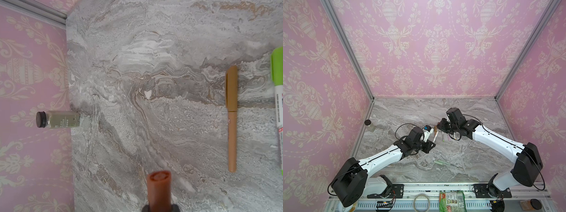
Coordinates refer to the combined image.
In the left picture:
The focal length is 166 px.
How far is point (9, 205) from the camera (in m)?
0.50
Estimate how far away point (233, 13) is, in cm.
23.5
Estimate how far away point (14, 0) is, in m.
0.52
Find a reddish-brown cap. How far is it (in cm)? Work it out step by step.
Position in the image: (159, 188)
Edges: (149, 209), (171, 209)
Size in pixels = 171 − 149 = 22 px
Actual size ≈ 1.1 cm
Distance = focal length × actual size ÷ size in pixels = 166 × 1.1 ÷ 22 = 8.3 cm
